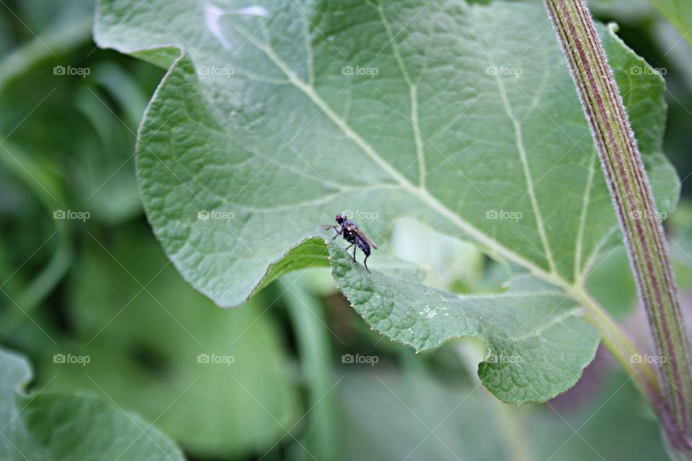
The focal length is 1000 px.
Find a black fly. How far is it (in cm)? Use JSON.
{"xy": [353, 237], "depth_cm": 15.2}
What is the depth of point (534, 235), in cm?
15.9
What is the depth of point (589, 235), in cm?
15.8
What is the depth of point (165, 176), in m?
0.151
